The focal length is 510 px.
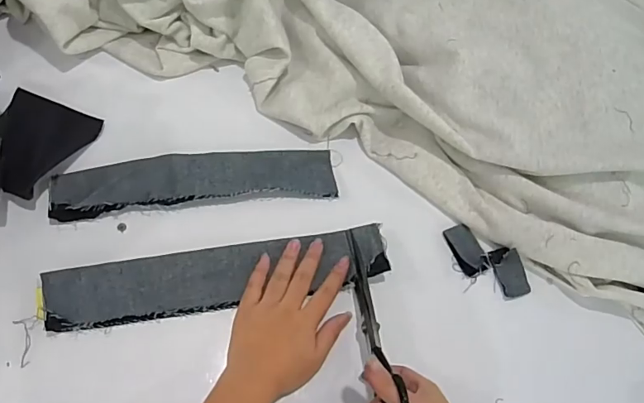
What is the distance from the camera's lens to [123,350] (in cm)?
45.0

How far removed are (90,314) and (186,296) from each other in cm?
9.8

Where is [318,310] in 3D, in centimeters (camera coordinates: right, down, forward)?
(-0.3, 10.6, 49.3)

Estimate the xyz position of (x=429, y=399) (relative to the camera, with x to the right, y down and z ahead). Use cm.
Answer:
(9.9, 17.1, 42.0)

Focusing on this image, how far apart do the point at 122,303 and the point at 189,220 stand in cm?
11.3

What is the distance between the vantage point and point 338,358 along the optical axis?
493mm

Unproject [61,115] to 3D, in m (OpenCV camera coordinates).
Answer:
(-0.309, -0.115, 0.555)

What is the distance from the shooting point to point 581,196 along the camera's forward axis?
57.1 centimetres

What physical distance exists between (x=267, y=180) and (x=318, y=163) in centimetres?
6.7

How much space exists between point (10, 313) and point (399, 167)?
458mm

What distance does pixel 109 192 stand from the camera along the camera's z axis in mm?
509

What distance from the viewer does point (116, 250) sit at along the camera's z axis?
1.607 feet

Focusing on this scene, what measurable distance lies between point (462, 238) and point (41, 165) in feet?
1.585

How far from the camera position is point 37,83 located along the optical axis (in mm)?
573

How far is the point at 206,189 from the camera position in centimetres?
53.3

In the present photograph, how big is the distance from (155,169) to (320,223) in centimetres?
18.6

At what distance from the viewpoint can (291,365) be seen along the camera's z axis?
0.443 metres

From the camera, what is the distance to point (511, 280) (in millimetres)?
566
